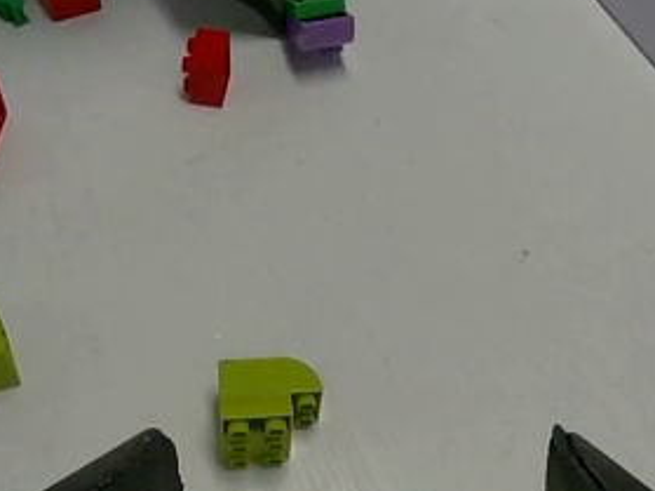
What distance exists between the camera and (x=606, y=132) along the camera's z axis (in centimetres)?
58.2

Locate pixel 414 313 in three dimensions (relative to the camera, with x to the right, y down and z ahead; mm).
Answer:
(47, 37, 490)

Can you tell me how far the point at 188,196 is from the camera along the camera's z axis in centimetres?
52.8

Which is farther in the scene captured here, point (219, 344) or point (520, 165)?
point (520, 165)

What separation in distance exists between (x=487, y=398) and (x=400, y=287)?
79 mm

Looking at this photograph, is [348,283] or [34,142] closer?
[348,283]

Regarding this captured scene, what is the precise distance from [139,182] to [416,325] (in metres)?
0.176

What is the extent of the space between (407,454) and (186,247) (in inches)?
6.52

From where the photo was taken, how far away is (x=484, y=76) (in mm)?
605

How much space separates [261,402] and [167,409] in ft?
0.209

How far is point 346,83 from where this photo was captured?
0.591 metres

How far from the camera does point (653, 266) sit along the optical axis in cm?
52.0

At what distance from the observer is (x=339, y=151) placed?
0.556 metres

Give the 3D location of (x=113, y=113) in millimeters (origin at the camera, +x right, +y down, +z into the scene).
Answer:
(-124, -75, 561)

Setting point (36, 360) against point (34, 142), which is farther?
point (34, 142)

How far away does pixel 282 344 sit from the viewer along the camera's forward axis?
18.62 inches

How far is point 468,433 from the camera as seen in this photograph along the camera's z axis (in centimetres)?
44.9

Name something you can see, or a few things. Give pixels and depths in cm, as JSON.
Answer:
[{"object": "purple brick", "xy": [322, 36], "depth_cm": 57.9}]
